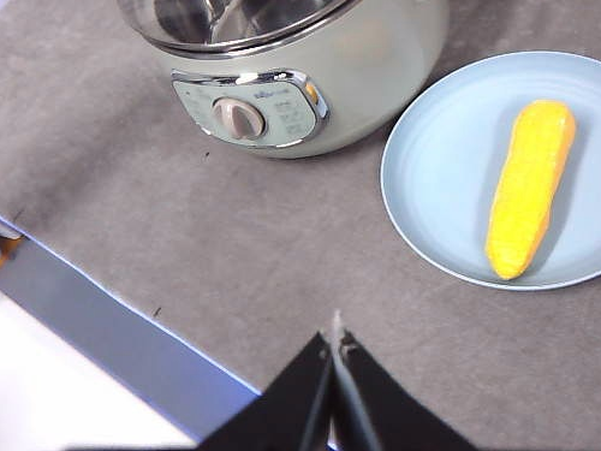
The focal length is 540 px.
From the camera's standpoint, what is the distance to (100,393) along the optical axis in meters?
0.445

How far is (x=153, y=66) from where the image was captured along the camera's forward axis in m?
0.610

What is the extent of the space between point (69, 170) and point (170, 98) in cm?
12.7

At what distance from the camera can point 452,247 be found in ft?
1.260

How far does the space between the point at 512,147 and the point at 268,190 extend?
8.04 inches

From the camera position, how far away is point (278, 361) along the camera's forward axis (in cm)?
39.6

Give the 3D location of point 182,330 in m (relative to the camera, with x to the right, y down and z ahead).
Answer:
(-0.094, 0.083, 0.437)

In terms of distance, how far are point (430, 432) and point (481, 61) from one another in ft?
1.308

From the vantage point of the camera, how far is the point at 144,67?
61.5 cm

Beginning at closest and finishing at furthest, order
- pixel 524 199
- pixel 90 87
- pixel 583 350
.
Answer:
pixel 583 350 → pixel 524 199 → pixel 90 87

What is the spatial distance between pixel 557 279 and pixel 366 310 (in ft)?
0.429

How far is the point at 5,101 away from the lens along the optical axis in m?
0.676

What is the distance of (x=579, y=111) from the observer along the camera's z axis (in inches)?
15.65

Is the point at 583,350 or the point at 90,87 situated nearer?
the point at 583,350

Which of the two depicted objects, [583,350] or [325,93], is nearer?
[583,350]

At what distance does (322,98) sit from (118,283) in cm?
24.4

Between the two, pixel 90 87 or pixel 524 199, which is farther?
pixel 90 87

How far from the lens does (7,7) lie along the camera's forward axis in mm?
786

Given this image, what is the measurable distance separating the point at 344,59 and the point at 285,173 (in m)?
0.133

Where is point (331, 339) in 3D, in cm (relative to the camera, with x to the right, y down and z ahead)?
(0.7, 2.6, 12.3)

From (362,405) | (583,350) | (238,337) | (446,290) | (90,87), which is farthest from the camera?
(90,87)

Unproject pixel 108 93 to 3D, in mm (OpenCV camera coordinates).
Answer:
(-209, -145, 615)

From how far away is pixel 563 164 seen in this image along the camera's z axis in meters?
0.364
